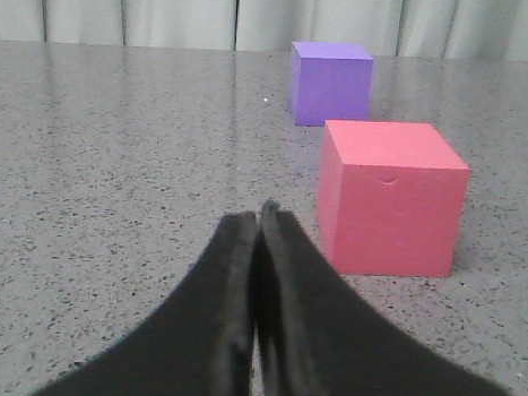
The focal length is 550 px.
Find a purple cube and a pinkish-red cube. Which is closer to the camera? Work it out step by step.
Purple cube: at (329, 71), depth ≈ 45.5 cm
Pinkish-red cube: at (392, 184), depth ≈ 25.9 cm
Comparison: 25.9 < 45.5
Closer to the camera: pinkish-red cube
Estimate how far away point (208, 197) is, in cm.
34.5
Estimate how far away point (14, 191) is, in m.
0.341
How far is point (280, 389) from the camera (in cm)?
7.8
